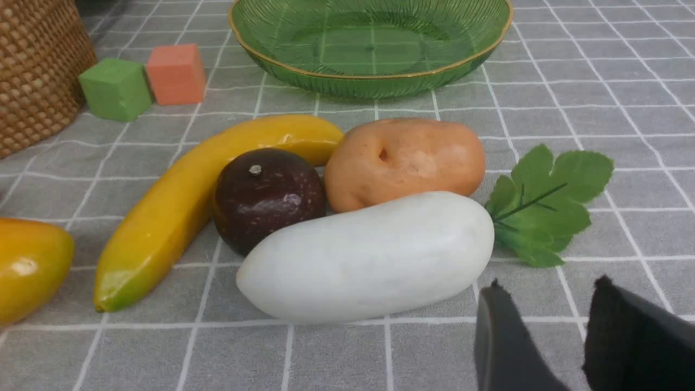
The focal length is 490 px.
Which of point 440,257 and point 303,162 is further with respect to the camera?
point 303,162

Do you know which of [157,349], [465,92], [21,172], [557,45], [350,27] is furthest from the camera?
[350,27]

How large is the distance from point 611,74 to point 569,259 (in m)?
0.23

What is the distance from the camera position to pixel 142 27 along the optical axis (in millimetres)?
527

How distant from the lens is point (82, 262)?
28.6 cm

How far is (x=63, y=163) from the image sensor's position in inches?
13.94

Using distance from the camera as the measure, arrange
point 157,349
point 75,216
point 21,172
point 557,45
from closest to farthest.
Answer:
point 157,349 → point 75,216 → point 21,172 → point 557,45

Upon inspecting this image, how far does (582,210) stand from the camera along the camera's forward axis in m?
0.24

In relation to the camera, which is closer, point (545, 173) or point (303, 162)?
point (545, 173)

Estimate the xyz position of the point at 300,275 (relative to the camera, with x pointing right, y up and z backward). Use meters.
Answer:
(-0.025, -0.031, -0.216)

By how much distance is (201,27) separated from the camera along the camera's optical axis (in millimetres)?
526

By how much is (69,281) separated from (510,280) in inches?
9.62

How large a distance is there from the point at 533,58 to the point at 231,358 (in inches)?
14.72

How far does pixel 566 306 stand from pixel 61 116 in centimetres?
38.0

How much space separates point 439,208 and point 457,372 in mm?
77

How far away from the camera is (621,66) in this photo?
0.44 metres

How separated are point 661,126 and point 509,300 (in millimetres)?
340

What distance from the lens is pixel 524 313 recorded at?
253 mm

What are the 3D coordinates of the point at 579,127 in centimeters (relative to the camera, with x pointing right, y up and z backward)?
(16.6, 5.7, -37.2)

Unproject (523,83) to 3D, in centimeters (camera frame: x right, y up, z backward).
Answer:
(14.1, 10.3, -42.2)

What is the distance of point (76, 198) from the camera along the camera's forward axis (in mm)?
327

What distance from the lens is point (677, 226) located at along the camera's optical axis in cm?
29.5

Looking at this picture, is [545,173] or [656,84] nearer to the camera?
[545,173]
